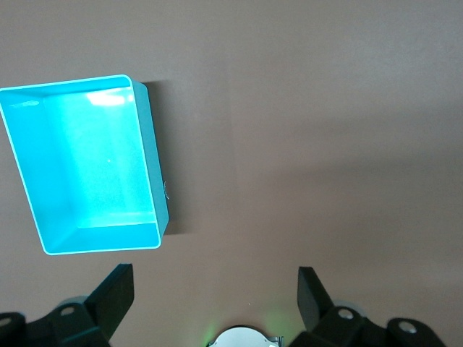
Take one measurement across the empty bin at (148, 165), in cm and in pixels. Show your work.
True span ≈ 25.3 cm
Edge pixels: (21, 178), (157, 154)
Apparent span = √((157 − 21)² + (178 − 154)²) = 138 px
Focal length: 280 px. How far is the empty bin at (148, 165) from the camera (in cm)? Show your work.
Depth = focal length × true span / apparent span = 280 × 25.3 / 138 = 51.3 cm
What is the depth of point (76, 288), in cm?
69.4
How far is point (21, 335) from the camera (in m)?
0.099
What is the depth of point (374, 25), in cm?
51.7
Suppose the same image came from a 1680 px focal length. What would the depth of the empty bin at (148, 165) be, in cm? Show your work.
Depth = focal length × true span / apparent span = 1680 × 25.3 / 138 = 308.0 cm
